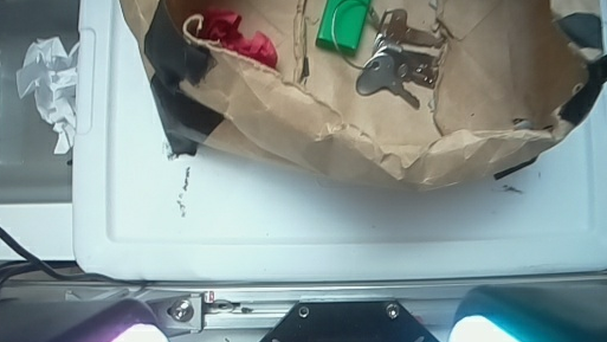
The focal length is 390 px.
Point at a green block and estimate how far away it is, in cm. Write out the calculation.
Position in the image: (346, 7)
Edges: (327, 3), (367, 14)
Apparent size = √((367 - 327)² + (14 - 3)²) = 41 px
Actual size ≈ 3.0 cm
Depth = focal length × actual size / apparent size = 390 × 3.0 / 41 = 28.5 cm
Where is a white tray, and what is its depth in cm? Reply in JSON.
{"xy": [290, 215], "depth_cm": 28.4}
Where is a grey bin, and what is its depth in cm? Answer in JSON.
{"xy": [5, 98], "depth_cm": 33.5}
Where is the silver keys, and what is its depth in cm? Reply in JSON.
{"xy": [391, 62], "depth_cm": 28.5}
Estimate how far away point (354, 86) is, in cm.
28.8
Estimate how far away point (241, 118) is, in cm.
18.3
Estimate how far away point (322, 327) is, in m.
0.265
